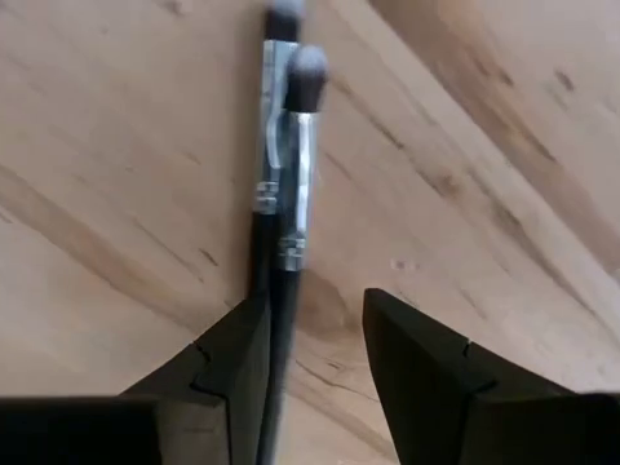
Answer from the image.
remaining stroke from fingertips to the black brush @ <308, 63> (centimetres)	0.7
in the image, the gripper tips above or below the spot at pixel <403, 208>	below
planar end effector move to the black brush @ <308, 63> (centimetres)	left: 0.5, up: 5.8
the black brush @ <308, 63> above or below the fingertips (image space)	above
